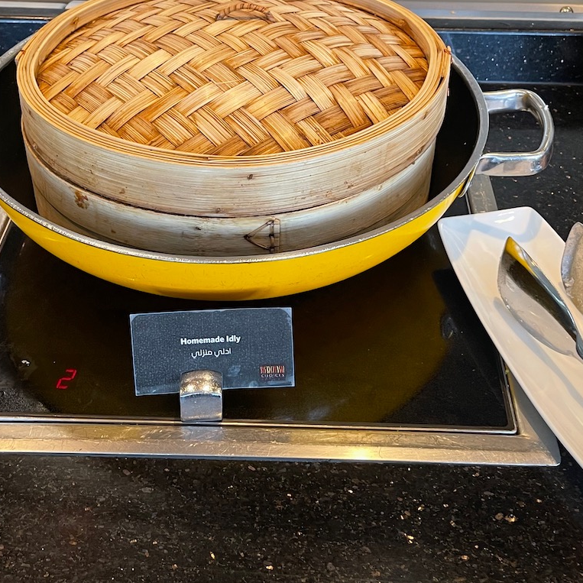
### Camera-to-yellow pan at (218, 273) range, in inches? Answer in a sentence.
The distance between the lens and the yellow pan at (218, 273) is 28.9 inches.

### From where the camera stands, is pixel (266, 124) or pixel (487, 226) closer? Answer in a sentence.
Looking at pixel (266, 124) and pixel (487, 226), the camera sits closer to pixel (266, 124).

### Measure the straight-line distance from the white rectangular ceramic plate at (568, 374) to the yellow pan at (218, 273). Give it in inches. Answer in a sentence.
The distance separating the white rectangular ceramic plate at (568, 374) and the yellow pan at (218, 273) is roughly 9.8 inches.

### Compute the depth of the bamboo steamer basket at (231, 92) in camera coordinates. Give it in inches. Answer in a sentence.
The bamboo steamer basket at (231, 92) lies at roughly 29.5 inches from the camera.

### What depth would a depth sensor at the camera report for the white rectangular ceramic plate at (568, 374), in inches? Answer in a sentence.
The white rectangular ceramic plate at (568, 374) is at a depth of 31.2 inches.

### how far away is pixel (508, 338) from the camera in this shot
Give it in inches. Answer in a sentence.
From the viewpoint of this photo, pixel (508, 338) is 32.1 inches away.

